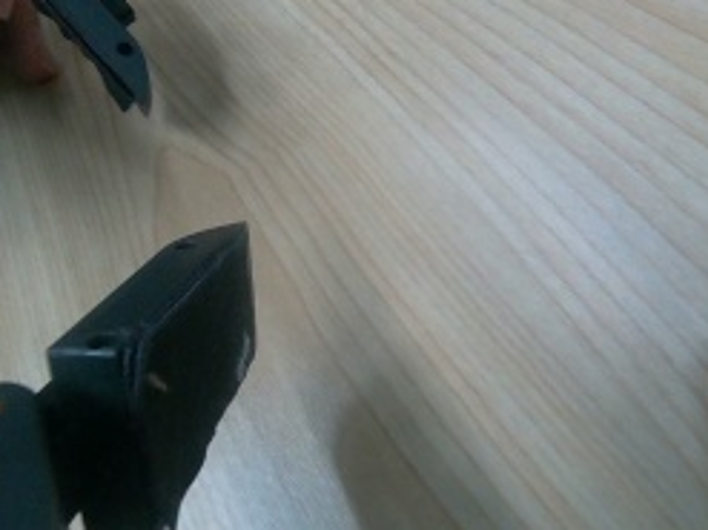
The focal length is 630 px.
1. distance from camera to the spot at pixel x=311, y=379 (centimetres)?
12.3 cm
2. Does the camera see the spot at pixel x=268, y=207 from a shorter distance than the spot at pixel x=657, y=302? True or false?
false
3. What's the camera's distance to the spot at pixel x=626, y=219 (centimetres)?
11.9 cm
